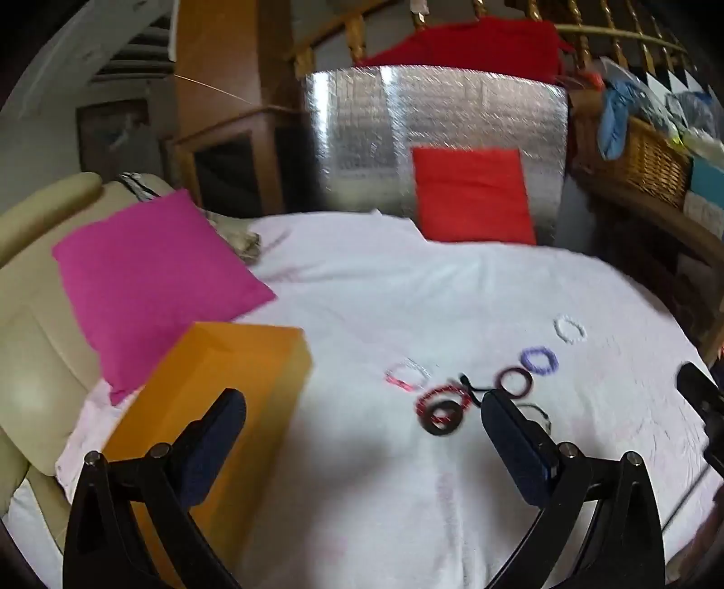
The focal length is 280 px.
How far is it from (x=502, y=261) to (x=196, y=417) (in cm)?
68.0

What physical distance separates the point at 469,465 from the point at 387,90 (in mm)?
1064

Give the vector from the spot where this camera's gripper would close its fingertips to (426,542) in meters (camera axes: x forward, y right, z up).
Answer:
(0.046, 0.057, -0.167)

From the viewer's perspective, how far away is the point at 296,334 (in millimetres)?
345

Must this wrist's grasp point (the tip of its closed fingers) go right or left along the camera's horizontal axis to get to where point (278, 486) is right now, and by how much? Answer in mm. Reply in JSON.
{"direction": "left", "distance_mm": 83}

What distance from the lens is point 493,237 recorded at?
2.513ft

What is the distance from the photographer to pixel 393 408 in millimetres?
309

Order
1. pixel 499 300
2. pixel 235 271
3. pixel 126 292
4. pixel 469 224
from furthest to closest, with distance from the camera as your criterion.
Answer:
pixel 469 224, pixel 235 271, pixel 499 300, pixel 126 292

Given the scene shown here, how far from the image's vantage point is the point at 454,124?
2.592 feet

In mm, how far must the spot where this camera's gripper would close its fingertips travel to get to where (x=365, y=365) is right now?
242

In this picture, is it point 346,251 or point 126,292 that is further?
point 346,251

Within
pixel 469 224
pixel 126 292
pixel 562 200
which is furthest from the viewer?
pixel 562 200

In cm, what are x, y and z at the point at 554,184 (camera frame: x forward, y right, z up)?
(80.8, 75.0, 49.4)

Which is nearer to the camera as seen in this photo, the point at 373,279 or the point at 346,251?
the point at 373,279

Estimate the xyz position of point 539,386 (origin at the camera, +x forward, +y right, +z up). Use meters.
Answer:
(0.299, 0.232, -0.098)

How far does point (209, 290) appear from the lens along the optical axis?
0.46 metres

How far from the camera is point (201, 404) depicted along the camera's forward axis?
1.056 ft

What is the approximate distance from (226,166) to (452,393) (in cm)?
97.7

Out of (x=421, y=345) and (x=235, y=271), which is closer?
(x=421, y=345)

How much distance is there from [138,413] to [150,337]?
0.14 meters

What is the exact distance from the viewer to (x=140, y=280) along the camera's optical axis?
0.37m

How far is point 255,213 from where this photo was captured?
2.955ft

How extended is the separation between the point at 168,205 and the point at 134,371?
1.196 ft

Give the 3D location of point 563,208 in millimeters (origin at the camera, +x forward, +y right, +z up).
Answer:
(864, 828, 421)

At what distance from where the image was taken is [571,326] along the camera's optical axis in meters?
0.38

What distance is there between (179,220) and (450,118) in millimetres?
910

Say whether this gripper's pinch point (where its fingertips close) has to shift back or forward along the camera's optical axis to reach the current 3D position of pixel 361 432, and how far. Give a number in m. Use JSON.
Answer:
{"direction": "forward", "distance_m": 0.155}
